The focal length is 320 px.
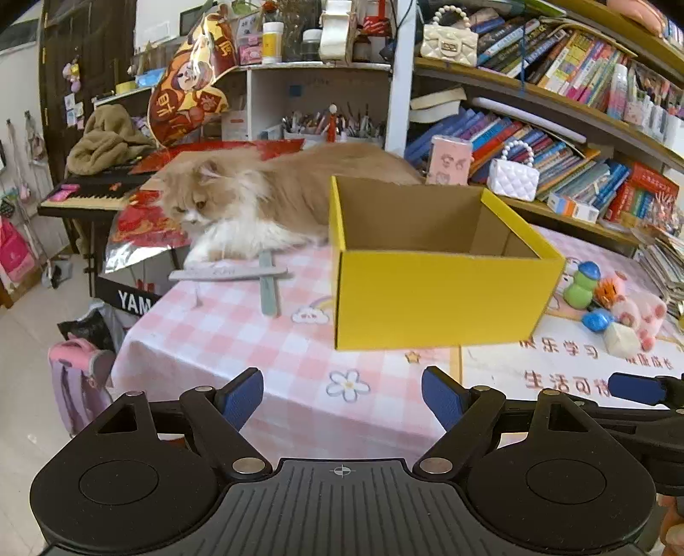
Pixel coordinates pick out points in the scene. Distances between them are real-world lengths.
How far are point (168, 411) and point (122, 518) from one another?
0.048 m

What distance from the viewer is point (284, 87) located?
85.9cm

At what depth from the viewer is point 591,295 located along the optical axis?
0.380 meters

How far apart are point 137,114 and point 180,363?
1.127m

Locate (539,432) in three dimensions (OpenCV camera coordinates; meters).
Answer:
(0.050, 0.035, 0.065)

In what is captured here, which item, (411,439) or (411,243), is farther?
(411,243)

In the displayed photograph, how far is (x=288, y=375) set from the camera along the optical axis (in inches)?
11.52

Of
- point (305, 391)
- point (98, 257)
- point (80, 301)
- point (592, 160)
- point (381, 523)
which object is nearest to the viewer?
point (381, 523)

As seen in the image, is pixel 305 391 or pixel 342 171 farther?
pixel 342 171

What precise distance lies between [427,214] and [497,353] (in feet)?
0.757

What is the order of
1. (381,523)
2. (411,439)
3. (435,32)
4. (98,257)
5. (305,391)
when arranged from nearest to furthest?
(381,523) → (411,439) → (305,391) → (435,32) → (98,257)

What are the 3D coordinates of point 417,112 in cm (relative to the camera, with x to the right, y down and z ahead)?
(17.1, -42.1, 63.9)

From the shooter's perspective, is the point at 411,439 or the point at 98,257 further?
the point at 98,257

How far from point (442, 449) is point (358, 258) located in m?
0.201

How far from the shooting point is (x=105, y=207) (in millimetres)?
609

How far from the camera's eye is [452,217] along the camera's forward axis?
1.505 feet

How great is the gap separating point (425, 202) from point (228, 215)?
28.5 cm

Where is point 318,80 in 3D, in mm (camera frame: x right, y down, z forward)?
(-81, -690, 860)

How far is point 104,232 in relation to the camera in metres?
0.947

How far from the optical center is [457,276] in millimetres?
272

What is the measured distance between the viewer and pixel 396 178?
547mm

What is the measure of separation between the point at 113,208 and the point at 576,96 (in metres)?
1.157

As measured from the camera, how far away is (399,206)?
1.465 ft
